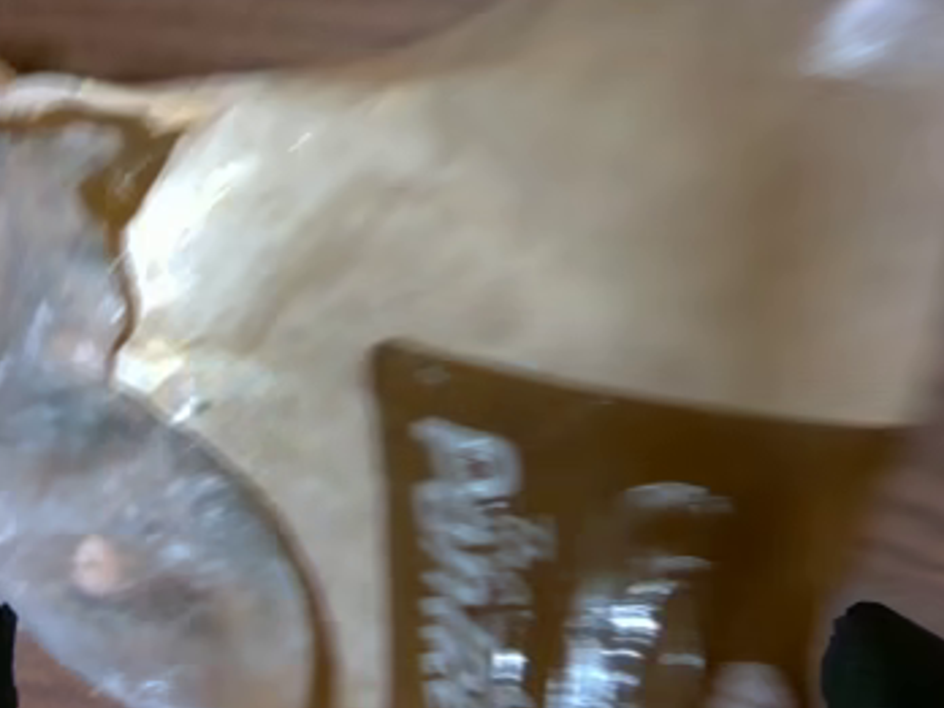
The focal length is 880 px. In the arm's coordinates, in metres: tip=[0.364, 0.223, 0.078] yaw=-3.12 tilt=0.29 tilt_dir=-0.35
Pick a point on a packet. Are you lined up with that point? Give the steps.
Packet: at (440, 332)
Spot straight below the gripper: (556, 384)
Offset right in the picture ≈ -0.023 m
Offset up in the picture ≈ 0.007 m
Picture right, in the arm's axes = (cos(yaw), sin(yaw)) = (cos(-3.12), sin(-3.12)) = (-1.000, -0.022)
Picture up, in the arm's axes = (-sin(yaw), cos(yaw)) = (0.022, -1.000)
Move = offset right × picture right + offset up × picture up = -0.023 × (-1.000, -0.022) + 0.007 × (0.022, -1.000) = (0.023, -0.006) m
Target = tip + move = (0.364, 0.223) + (0.023, -0.006) = (0.387, 0.217) m
Length of the move = √(0.023² + (-0.006)²) = 0.024 m
Lined up (within 0.02 m)? 0.024 ≥ 0.02, so no
